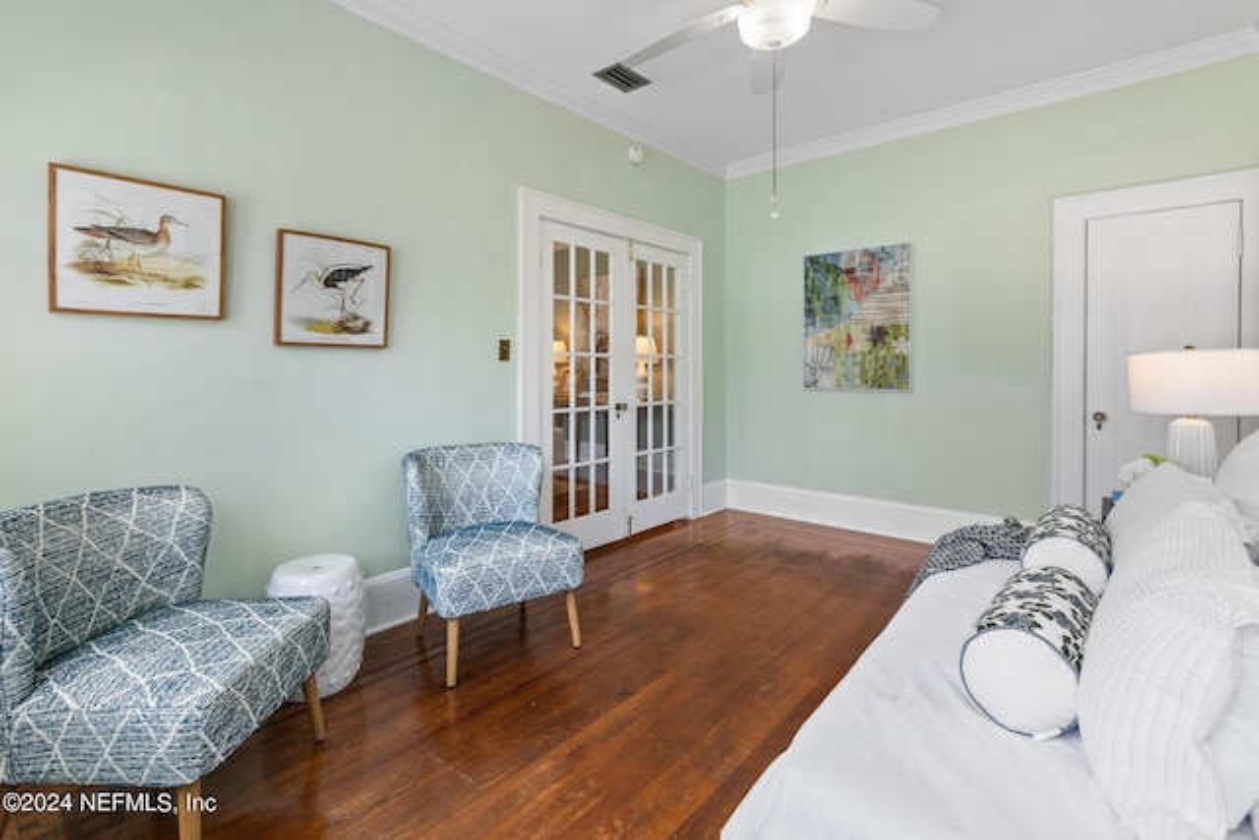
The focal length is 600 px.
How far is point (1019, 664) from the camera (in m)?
1.046
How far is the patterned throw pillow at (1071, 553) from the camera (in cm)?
147.4
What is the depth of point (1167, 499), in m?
1.522
